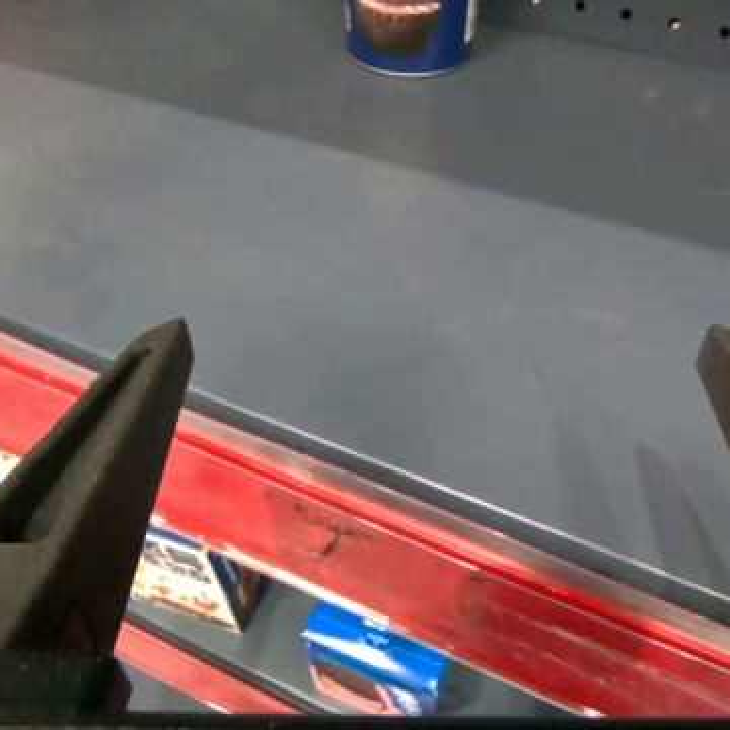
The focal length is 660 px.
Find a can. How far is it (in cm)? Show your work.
Pixel: (408, 33)
Edges: (347, 38), (473, 38)
Size in the image = 473 - 347 = 126 px
True size ≈ 5.9 cm
Depth = focal length · true size / size in the image = 660 · 5.9 / 126 = 30.9 cm
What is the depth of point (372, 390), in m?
0.187
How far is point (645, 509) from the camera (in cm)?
16.5
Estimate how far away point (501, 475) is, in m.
0.171
